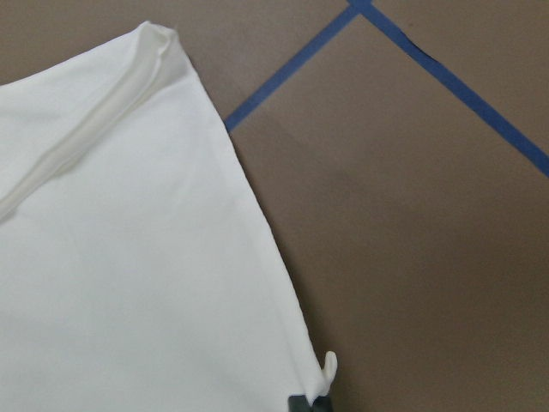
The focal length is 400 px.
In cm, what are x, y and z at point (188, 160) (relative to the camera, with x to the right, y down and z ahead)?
(-6.1, -3.1, 27.8)

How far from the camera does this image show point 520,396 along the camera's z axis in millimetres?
227

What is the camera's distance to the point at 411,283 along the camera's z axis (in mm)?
246

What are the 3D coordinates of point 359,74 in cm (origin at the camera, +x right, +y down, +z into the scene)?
(5.8, -9.0, 27.3)

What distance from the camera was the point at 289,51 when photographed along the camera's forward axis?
11.25 inches

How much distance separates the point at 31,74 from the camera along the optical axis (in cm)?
32.3

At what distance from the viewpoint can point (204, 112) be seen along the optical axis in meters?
0.285

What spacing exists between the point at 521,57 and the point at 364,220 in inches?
5.76

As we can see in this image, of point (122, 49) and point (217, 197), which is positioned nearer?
point (217, 197)

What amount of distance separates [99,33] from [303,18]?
0.540 ft

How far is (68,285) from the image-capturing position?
28.1cm

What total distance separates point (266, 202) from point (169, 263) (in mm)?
77

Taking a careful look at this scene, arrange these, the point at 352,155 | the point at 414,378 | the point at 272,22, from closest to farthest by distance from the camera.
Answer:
1. the point at 414,378
2. the point at 352,155
3. the point at 272,22

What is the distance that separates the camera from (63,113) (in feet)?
1.003

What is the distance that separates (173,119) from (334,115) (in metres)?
0.115

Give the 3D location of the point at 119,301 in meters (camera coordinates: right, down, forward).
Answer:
(-0.107, 0.066, 0.271)

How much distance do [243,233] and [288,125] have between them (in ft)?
0.268

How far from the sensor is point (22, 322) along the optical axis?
0.286 m

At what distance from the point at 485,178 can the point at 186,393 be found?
23.4cm

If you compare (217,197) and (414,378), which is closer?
(414,378)

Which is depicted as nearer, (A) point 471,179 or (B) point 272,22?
(A) point 471,179

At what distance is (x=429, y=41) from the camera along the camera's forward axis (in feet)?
0.880

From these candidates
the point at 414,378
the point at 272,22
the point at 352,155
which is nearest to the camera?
the point at 414,378
